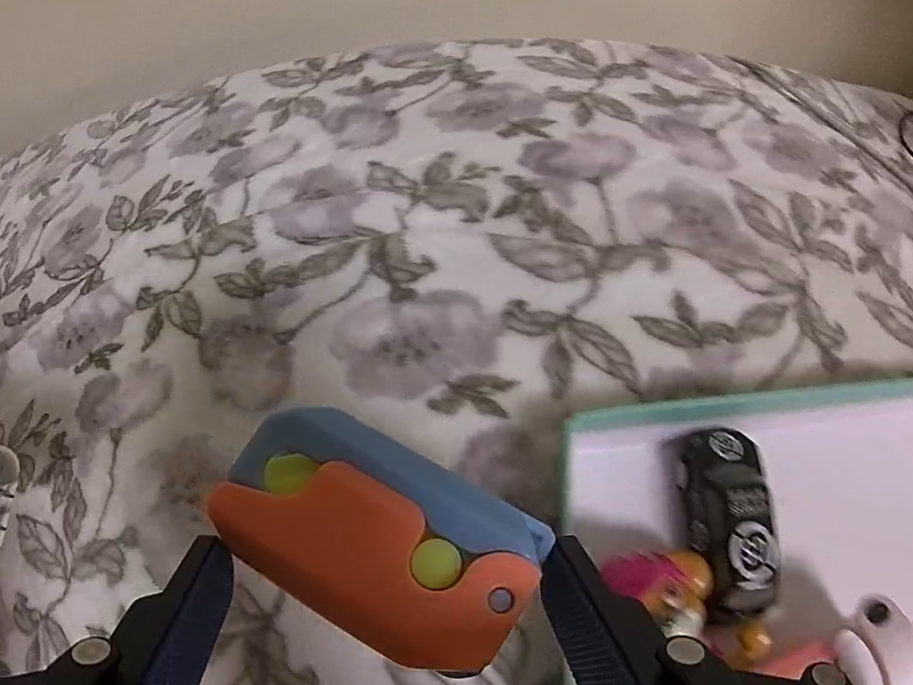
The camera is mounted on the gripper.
If the photo were rotated 90 degrees clockwise, would the black toy car appear below or above the orange-and-blue toy? Answer: below
Drawing a vertical line through the black toy car, how many of the orange-and-blue toy and the black toy car lie strictly to its left in the picture: none or one? Answer: one
